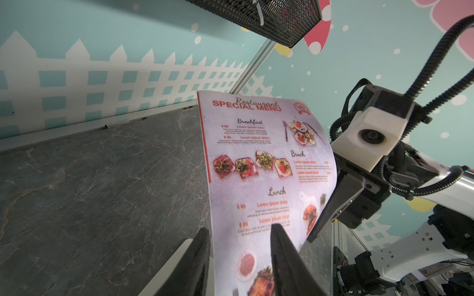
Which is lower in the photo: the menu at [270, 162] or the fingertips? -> The fingertips are lower in the photo.
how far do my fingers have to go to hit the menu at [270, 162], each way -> Right by 3 centimeters; up by 1 centimeter; forward by 5 centimeters.
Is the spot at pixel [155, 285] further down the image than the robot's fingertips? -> Yes.
